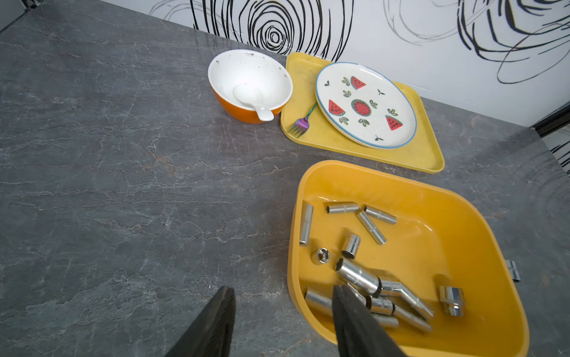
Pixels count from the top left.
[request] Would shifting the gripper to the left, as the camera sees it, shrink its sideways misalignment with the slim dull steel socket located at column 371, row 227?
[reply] no
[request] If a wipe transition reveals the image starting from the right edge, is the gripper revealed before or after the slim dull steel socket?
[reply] after
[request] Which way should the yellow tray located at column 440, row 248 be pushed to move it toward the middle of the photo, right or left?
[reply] left
